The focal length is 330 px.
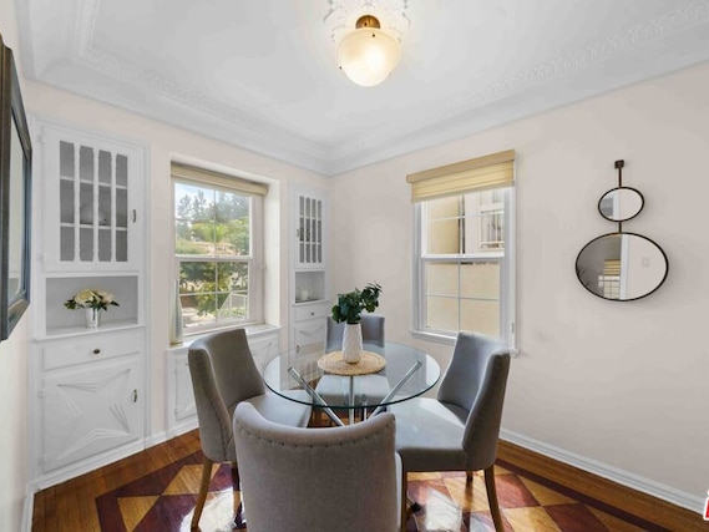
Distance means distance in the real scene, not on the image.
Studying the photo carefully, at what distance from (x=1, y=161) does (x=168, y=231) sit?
1800 millimetres

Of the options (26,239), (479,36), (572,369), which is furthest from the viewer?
(572,369)

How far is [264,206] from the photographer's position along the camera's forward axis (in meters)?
3.49

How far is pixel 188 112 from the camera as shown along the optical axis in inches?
103

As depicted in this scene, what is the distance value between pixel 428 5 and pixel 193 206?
236cm

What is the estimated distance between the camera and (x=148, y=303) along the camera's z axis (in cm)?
246

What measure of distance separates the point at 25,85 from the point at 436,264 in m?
2.98

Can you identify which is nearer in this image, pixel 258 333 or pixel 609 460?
pixel 609 460

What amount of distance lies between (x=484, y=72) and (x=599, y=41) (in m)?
0.63

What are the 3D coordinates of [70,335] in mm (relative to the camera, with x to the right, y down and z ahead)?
(-1759, 432, 2134)

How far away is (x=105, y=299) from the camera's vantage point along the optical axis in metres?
2.30

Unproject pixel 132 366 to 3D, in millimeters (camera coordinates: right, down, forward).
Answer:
(-1550, 706, 2395)

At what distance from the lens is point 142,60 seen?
211 cm

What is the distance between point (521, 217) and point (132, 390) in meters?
3.03

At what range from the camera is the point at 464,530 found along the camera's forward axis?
169 centimetres

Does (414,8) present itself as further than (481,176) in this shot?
No

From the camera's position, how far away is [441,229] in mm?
2973

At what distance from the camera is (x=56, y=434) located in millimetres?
2089

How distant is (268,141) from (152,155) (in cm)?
101

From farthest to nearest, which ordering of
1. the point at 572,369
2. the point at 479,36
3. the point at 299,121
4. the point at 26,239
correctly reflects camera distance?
the point at 299,121 → the point at 572,369 → the point at 479,36 → the point at 26,239

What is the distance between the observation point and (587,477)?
2.06 m

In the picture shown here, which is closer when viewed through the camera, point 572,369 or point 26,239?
point 26,239

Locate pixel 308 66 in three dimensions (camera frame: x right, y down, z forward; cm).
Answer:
(-29, -127, 213)
